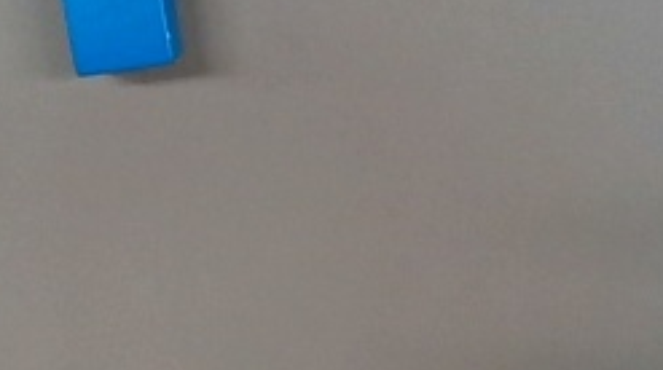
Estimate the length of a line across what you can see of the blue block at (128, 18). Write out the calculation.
Real size ≈ 5.4 cm
Edges: (68, 27), (175, 12)
Size in pixels = √((175 − 68)² + (27 − 12)²) = 108 px
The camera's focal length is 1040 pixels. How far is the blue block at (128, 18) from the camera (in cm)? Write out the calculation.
Depth = focal length × real size ÷ size in pixels = 1040 × 5.4 ÷ 108 = 52.0 cm
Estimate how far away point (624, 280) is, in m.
0.577
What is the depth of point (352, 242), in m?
0.578
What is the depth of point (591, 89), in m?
0.550
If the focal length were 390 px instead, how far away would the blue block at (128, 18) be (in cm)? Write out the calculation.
Depth = focal length × real size ÷ size in pixels = 390 × 5.4 ÷ 108 = 19.5 cm
